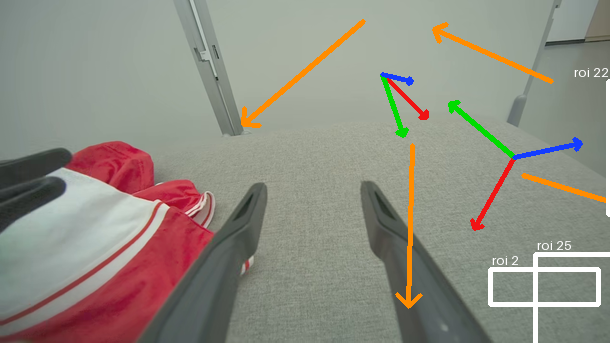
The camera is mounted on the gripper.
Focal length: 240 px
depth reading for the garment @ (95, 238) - 7.0 inches.
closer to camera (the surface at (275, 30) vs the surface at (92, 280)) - The surface at (92, 280).
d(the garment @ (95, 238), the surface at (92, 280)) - 1.3 inches.
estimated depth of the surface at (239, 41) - 24.9 inches.
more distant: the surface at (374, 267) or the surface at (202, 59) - The surface at (202, 59).
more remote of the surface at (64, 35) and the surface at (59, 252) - The surface at (64, 35).
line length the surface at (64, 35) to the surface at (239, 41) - 18.7 inches.
